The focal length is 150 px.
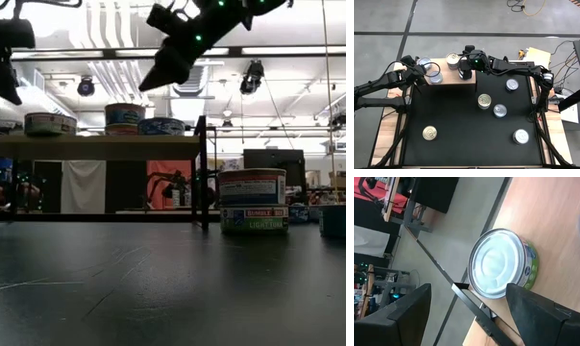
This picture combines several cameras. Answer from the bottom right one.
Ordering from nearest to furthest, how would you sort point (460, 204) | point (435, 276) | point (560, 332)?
point (560, 332) → point (460, 204) → point (435, 276)

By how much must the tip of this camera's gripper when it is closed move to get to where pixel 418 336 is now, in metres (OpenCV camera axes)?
(-0.028, 0.020, -0.032)

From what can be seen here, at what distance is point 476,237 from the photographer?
1.766 meters

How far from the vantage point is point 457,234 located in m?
2.082

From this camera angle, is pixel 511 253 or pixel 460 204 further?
pixel 460 204

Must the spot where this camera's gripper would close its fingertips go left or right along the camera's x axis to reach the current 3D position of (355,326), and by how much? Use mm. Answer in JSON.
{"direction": "left", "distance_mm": 29}

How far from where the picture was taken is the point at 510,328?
189 mm

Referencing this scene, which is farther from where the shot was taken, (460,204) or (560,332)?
(460,204)

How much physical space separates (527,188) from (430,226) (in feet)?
9.201

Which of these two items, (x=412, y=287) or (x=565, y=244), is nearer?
(x=565, y=244)

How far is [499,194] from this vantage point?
1.582 metres

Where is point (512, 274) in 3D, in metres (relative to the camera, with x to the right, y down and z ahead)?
(0.046, 0.014, 0.161)

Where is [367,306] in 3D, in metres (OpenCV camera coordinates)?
(-1.898, 0.861, 2.754)

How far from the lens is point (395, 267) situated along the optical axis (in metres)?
4.252

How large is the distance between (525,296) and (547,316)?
0.018 metres

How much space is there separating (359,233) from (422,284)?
2.497 metres

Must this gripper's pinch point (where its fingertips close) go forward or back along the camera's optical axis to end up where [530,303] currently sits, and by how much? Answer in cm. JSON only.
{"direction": "back", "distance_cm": 3.0}

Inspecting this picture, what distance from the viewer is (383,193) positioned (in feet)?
9.309

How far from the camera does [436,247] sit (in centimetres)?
250.3

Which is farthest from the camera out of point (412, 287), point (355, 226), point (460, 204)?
point (355, 226)

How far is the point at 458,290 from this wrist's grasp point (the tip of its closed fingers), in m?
0.124

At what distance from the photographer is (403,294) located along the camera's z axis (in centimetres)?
277.4

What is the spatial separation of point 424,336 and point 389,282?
1.196 metres

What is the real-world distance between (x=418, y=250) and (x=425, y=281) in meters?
0.837

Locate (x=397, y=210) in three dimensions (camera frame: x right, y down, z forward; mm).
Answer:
(-1483, -1091, 3145)

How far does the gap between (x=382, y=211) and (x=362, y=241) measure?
202.1 cm

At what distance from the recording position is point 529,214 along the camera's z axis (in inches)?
7.71
